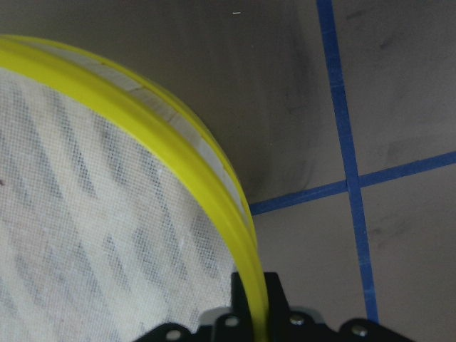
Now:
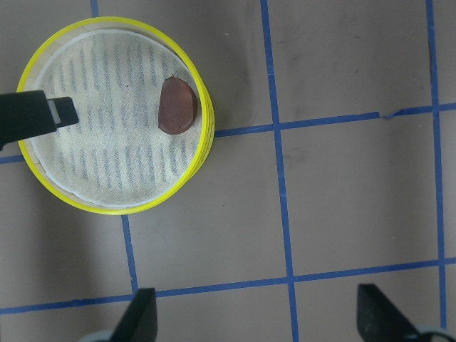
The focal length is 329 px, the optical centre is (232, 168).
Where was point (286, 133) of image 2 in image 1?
[372, 192]
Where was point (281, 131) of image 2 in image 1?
[363, 190]
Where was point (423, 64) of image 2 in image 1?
out of view
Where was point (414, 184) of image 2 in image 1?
out of view
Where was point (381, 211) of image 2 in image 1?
out of view
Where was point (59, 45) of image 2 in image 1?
out of view
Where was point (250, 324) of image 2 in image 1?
out of view
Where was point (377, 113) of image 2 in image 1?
out of view
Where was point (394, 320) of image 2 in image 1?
on the gripper
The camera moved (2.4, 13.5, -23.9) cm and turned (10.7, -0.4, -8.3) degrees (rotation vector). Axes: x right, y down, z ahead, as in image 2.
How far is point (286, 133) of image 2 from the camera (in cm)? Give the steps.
Match in image 1: (372, 192)
Lens distortion: small
With the camera's turn undone = (372, 192) rotated by (-10.7, 0.4, 8.3) degrees = (370, 277)
Disparity in y = 277 - 133 = 144 px
Pixels from centre = 277 - 168 = 109 px
Depth = (focal length × move down - pixels from centre × move ahead) / disparity = (329 × 13.5 - 109 × (-23.9)) / 144 = (4441.5 - (-2605.1)) / 144 = 7046.6 / 144 = 48.9 cm
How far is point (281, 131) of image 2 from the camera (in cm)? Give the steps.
Match in image 1: (363, 190)
Lens distortion: small
With the camera's turn undone = (363, 190) rotated by (-10.7, 0.4, 8.3) degrees = (361, 273)
Disparity in y = 273 - 131 = 142 px
Pixels from centre = 273 - 168 = 105 px
Depth = (focal length × move down - pixels from centre × move ahead) / disparity = (329 × 13.5 - 105 × (-23.9)) / 142 = (4441.5 - (-2509.5)) / 142 = 6951 / 142 = 49.0 cm
